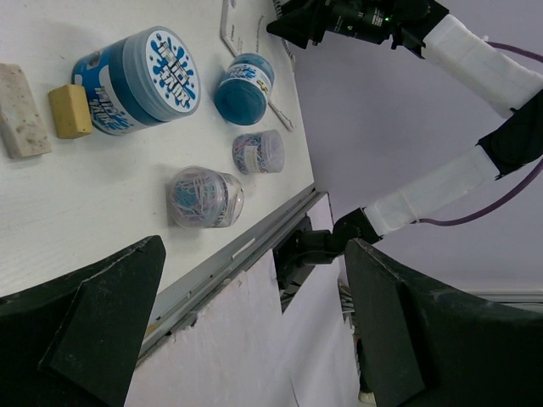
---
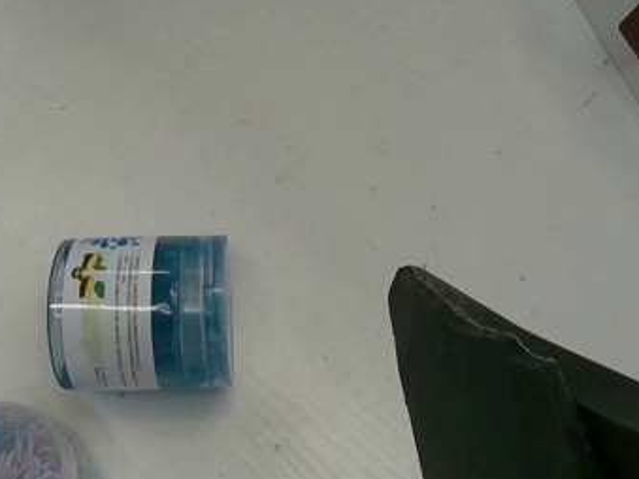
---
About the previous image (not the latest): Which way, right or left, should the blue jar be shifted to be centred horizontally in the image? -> right
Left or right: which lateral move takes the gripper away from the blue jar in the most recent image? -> right
